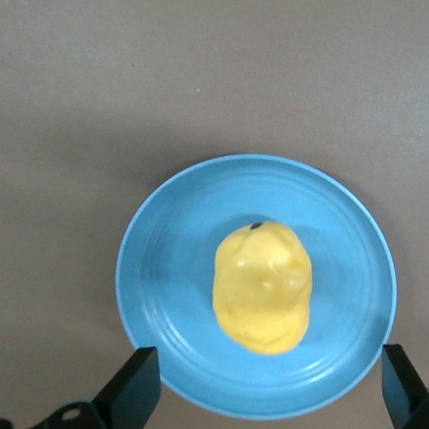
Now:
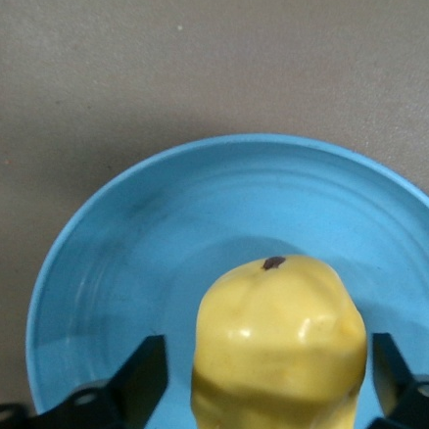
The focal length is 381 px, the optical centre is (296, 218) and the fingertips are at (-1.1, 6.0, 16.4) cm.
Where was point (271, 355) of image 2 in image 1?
[254, 273]
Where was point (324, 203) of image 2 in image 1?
[289, 192]
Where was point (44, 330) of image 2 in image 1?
[125, 273]
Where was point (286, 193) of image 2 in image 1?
[265, 187]
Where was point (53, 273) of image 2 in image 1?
[130, 238]
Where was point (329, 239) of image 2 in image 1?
[292, 213]
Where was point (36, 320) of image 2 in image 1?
[121, 267]
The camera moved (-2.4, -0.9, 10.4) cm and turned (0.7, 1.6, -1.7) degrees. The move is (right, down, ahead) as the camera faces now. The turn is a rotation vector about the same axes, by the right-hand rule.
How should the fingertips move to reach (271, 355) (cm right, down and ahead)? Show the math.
Match in image 1: (254, 273)
Lens distortion: small
With the camera's turn undone = (254, 273) rotated by (-0.7, -1.6, 1.7) degrees = (241, 277)
Parallax in y = 277 - 355 = -78 px
Pixels from centre = 277 - 218 = 59 px
Depth = (focal length × move down - pixels from centre × move ahead) / parallax = (381 × (-0.9) - 59 × 10.4) / (-78) = (-342.9 - 613.6) / (-78) = -956.5 / (-78) = 12.3 cm
Right of the camera = (x - centre x) × depth / focal length = (271 - 296) × 12.3 / 381 = -0.8 cm
Down from the camera = (y - centre y) × depth / focal length = (355 - 218) × 12.3 / 381 = 4.4 cm
From the fingertips = (right, down, depth) - fingertips = (-0.8, 4.4, 12.3) - (-1.1, 6.0, 16.4) = (0.3, -1.6, -4.1) cm
Between the fingers? no
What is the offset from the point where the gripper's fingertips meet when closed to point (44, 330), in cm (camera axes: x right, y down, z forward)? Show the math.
Match in image 1: (125, 273)
Lens distortion: small
With the camera's turn undone = (125, 273) rotated by (-0.7, -1.6, 1.7) degrees = (110, 273)
Parallax in x = 110 - 44 = 66 px
Pixels from centre = 110 - 296 = -186 px
Depth = (focal length × move right - pixels from centre × move ahead) / parallax = (381 × (-2.4) - (-186) × 10.4) / 66 = (-914.4 - (-1934.4)) / 66 = 1020 / 66 = 15.5 cm
Right of the camera ≈ -10.4 cm
Down from the camera ≈ 4.6 cm
From the fingertips = (right, down, depth) - fingertips = (-10.4, 4.6, 15.5) - (-1.1, 6.0, 16.4) = (-9.3, -1.4, -0.9) cm
Between the fingers? no
